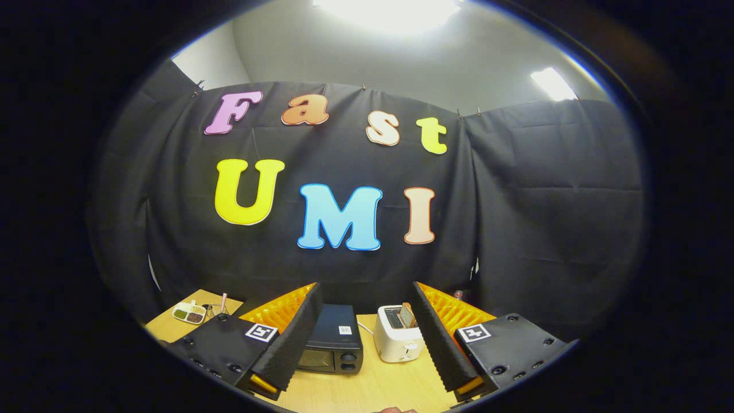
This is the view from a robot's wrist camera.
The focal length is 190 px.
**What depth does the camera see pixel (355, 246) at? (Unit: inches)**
26 in.

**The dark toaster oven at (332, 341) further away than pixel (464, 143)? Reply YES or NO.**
NO.

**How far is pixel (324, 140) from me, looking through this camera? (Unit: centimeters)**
65 cm.

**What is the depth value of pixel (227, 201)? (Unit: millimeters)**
535 mm.

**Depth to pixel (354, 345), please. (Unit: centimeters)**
30 cm.

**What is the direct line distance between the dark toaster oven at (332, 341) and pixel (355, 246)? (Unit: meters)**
0.41 m.

